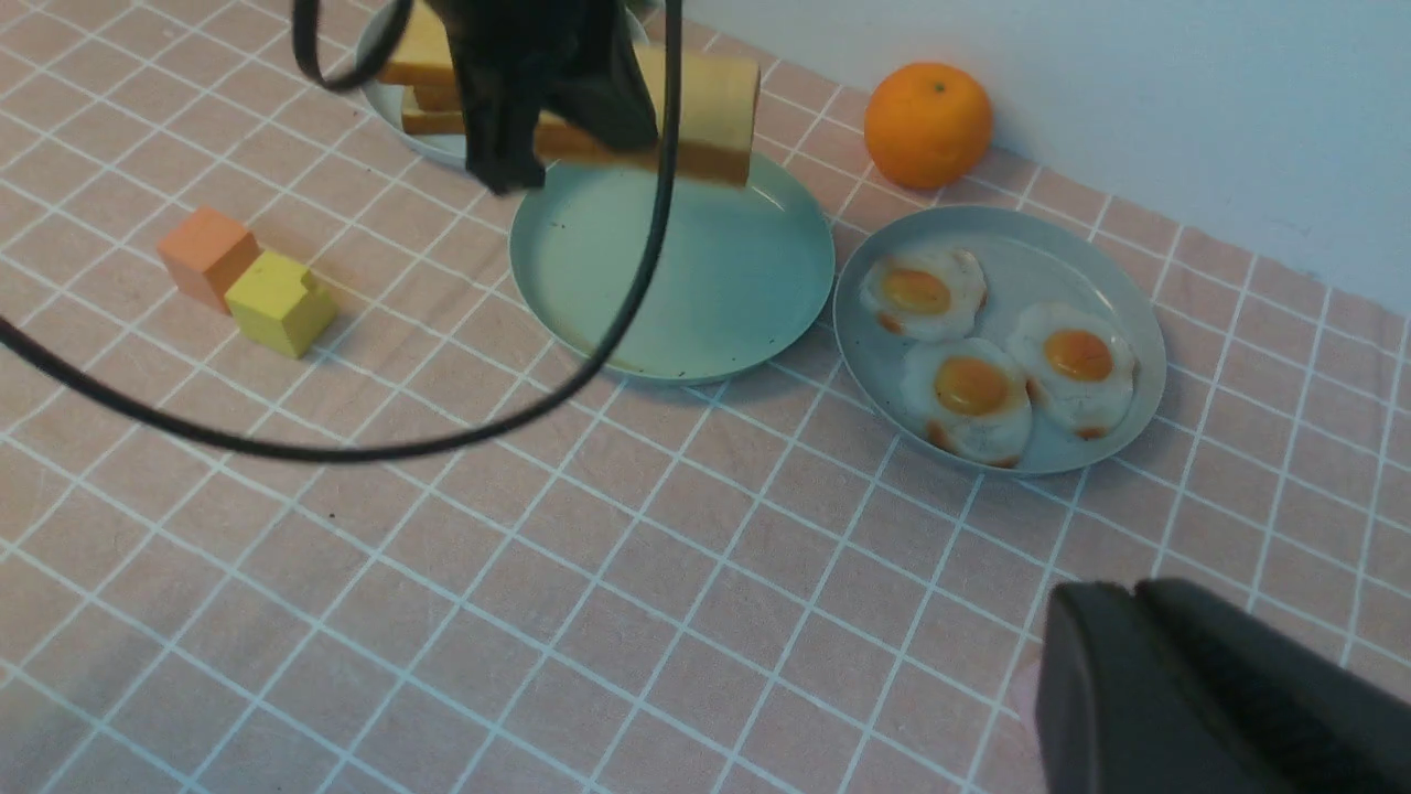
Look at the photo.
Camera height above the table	45.2 centimeters
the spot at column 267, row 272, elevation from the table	3.5 centimeters
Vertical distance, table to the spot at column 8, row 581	0.0 centimeters
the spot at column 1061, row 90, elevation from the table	5.3 centimeters
